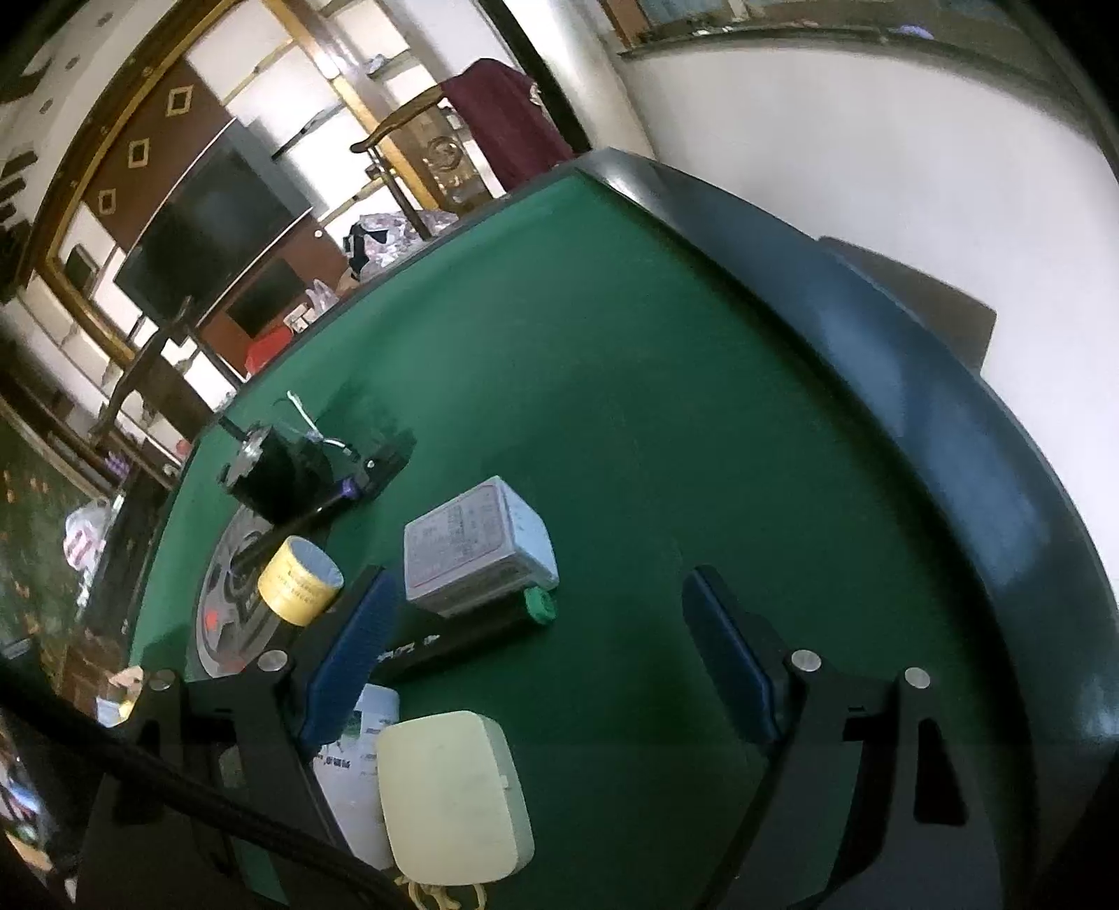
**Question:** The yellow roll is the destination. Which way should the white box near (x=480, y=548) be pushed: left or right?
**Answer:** left

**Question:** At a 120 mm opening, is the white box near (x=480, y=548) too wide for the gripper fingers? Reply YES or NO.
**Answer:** NO

